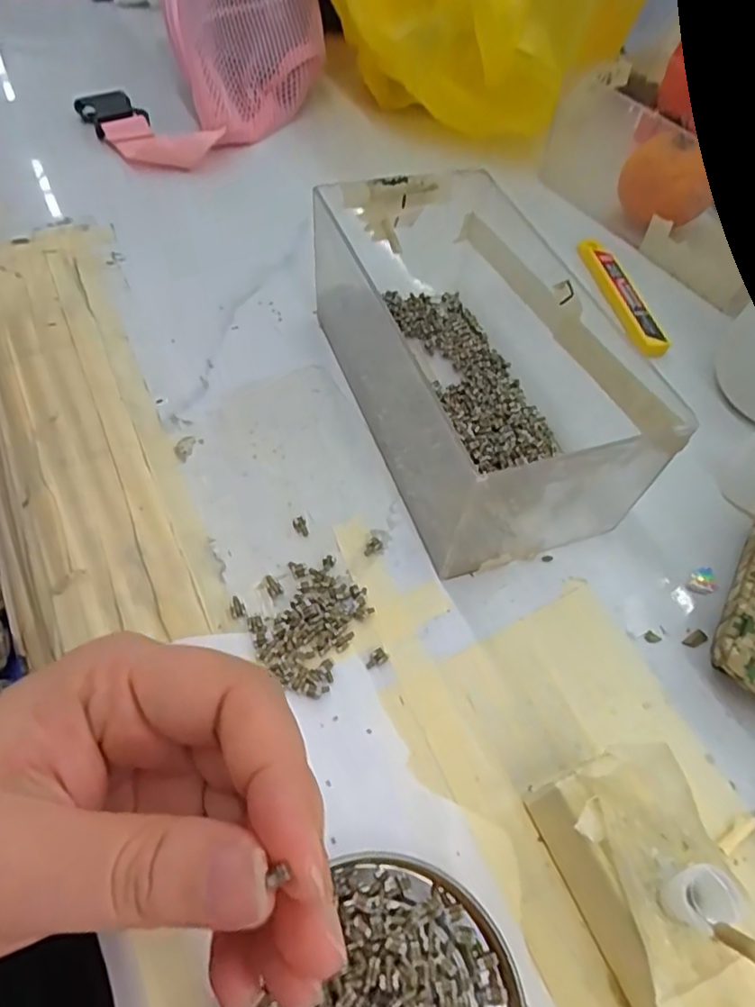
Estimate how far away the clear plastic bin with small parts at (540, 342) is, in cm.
28.3
